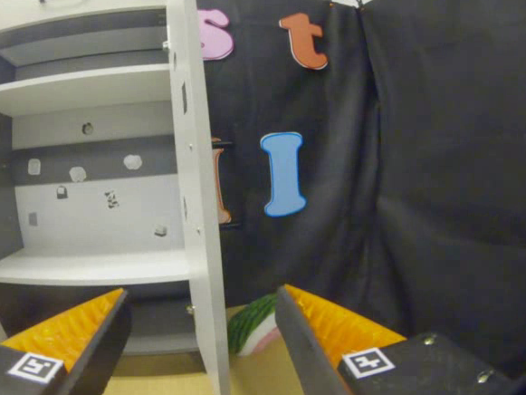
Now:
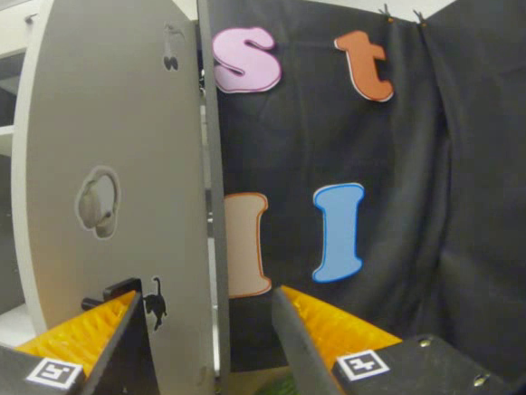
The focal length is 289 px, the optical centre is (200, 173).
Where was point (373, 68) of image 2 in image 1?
[311, 43]
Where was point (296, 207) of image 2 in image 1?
[246, 150]
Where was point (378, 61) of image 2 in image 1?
[316, 37]
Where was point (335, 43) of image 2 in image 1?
[280, 22]
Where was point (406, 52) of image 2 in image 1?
[343, 30]
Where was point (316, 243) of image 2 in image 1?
[265, 181]
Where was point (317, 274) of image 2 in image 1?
[268, 209]
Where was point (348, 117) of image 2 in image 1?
[288, 81]
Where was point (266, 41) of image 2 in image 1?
[222, 20]
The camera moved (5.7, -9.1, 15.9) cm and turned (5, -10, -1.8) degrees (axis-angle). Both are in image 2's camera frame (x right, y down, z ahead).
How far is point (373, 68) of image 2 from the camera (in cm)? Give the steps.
In image 1: (311, 43)
Lens distortion: too large to triangulate
Depth ~ 72.0 cm
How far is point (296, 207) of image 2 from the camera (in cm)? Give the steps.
In image 1: (246, 150)
Lens distortion: too large to triangulate
Depth ~ 70.1 cm
